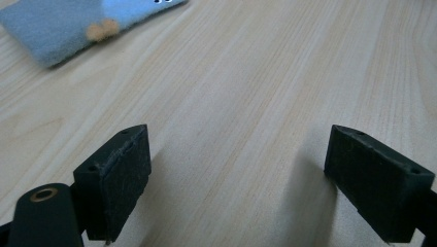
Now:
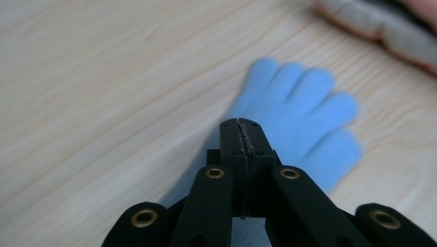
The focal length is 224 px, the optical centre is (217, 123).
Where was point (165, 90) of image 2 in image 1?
out of view
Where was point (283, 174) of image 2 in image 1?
on the gripper
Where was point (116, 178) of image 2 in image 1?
out of view
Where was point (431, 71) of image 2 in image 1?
out of view
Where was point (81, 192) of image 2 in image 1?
out of view
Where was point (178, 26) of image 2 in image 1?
out of view
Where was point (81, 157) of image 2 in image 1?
out of view
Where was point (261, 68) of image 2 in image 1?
out of view
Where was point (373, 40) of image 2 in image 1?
out of view
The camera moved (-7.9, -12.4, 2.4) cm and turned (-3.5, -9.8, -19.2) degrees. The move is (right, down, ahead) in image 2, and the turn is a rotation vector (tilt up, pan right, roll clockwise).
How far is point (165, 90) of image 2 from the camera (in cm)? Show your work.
In image 1: out of view, so can't triangulate
Depth ≈ 15.4 cm
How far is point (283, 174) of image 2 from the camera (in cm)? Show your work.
In image 1: it moves with the camera, so can't triangulate
Depth ≈ 7.3 cm
